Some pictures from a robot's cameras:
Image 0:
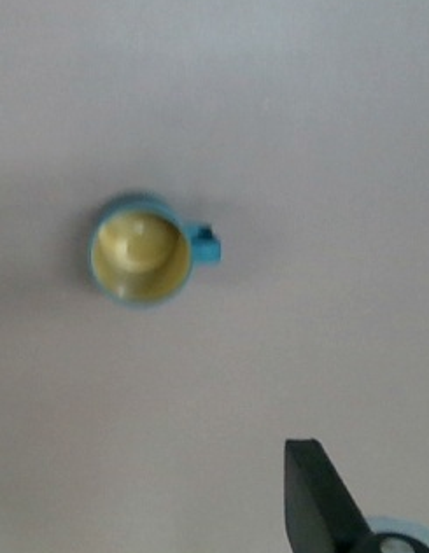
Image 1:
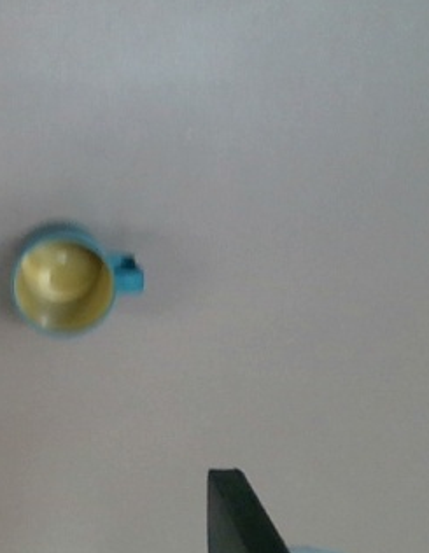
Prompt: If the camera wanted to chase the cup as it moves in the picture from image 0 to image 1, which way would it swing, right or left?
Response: left

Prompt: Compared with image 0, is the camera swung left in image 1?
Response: no

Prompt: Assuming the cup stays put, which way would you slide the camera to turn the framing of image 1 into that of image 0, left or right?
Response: left

